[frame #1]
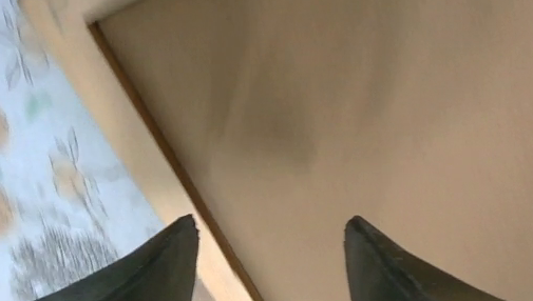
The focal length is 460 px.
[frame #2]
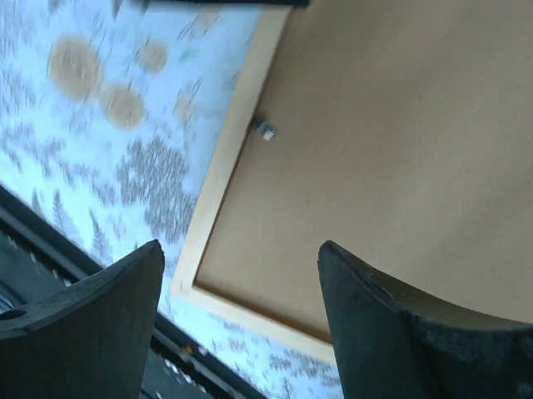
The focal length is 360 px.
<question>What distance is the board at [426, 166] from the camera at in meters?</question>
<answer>0.223 metres, roughly.</answer>
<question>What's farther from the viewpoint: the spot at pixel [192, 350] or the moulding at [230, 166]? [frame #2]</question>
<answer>The spot at pixel [192, 350].</answer>
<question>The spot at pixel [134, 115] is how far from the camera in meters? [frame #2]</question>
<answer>Roughly 0.237 metres.</answer>
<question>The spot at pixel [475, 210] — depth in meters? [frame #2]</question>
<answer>0.227 metres.</answer>
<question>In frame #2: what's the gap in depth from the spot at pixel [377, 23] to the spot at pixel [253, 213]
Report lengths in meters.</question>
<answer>0.043 metres behind.</answer>
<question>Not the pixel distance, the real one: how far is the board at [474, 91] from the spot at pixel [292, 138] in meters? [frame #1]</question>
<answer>Close to 0.072 metres.</answer>
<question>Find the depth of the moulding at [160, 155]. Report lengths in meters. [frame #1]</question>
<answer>The moulding at [160, 155] sits about 0.176 metres away.</answer>
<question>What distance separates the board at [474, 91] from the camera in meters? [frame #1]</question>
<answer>Looks like 0.173 metres.</answer>
